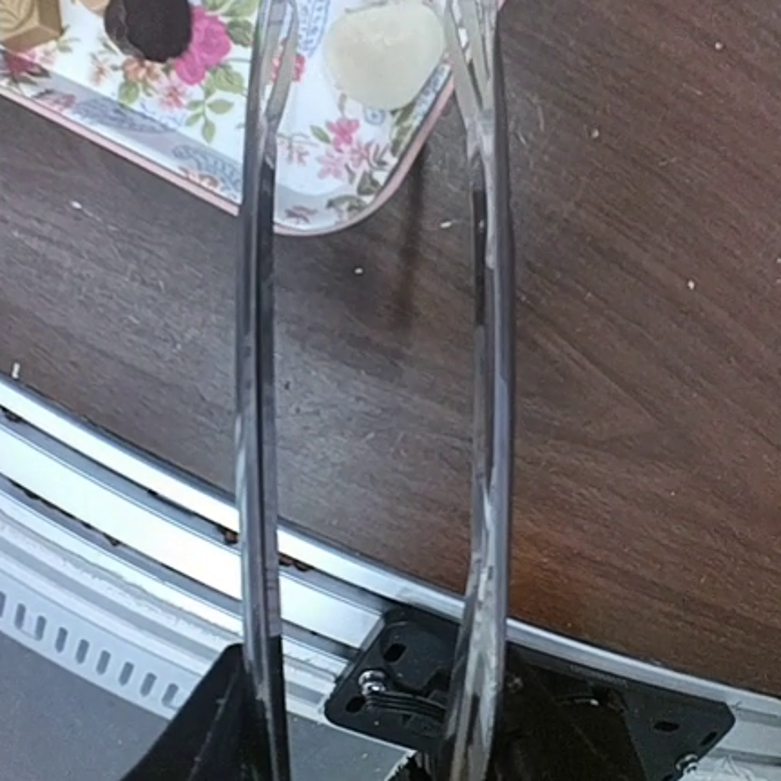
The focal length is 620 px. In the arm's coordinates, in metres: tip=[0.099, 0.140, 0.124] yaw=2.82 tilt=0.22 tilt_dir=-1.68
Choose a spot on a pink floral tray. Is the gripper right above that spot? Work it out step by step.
Pink floral tray: pixel (174, 115)
Where the gripper would land: (382, 432)
Gap right in the image: about -0.063 m
Gap up in the image: about 0.108 m
Image right, in the arm's axes = (cos(yaw), sin(yaw)) = (cos(2.82), sin(2.82)) = (-0.949, 0.316)
Image up, in the arm's axes = (-sin(yaw), cos(yaw)) = (-0.316, -0.949)
Move = gap right * image right + gap up * image up = -0.063 * (-0.949, 0.316) + 0.108 * (-0.316, -0.949) = (0.026, -0.122) m
New position = tip + move = (0.099, 0.140) + (0.026, -0.122) = (0.125, 0.018) m
Distance to move = sqrt(0.026^2 + (-0.122)^2) = 0.125 m
Lined up (within 0.02 m)? 0.125 >= 0.02, so no
